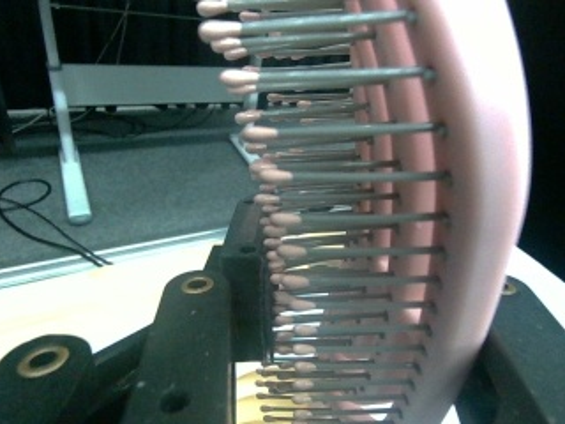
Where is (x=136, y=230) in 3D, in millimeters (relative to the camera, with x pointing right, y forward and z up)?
(-479, 1265, -61)

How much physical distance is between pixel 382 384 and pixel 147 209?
1375 millimetres

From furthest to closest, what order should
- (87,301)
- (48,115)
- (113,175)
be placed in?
(48,115) > (113,175) > (87,301)

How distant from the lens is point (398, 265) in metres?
0.064

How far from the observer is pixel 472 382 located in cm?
6.7

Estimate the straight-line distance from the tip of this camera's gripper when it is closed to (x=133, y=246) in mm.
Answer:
1202

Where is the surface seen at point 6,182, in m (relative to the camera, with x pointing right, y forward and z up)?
(-0.968, 1.343, 0.102)

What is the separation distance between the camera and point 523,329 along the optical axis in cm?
6.2

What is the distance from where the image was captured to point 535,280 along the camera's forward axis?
1.453 ft

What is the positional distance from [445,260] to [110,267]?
37.4 cm

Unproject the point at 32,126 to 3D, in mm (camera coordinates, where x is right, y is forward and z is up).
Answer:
(-1034, 1586, 355)

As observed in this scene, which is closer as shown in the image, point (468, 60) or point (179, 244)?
point (468, 60)

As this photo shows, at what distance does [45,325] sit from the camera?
0.313 m

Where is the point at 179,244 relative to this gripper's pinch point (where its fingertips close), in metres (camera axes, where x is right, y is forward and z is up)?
(-0.348, 1.137, -0.100)

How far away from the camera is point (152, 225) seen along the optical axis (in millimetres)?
1298

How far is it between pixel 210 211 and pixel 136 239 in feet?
0.942

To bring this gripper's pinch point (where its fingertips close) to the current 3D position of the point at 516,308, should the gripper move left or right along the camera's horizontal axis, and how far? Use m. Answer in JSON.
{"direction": "right", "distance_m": 0.030}

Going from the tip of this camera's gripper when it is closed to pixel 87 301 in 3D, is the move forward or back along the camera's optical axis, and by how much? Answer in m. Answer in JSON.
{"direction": "forward", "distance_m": 0.227}

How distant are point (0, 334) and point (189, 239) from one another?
0.978m

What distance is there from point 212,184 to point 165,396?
152.1 cm

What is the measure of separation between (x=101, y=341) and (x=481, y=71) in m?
0.334

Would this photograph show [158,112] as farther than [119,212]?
Yes

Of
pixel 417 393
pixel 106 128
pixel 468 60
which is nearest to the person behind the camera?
pixel 468 60

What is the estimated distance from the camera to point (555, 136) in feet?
2.846

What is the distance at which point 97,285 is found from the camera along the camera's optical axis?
1.165 feet

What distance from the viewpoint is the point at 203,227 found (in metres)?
1.337

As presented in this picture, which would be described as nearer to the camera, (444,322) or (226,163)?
(444,322)
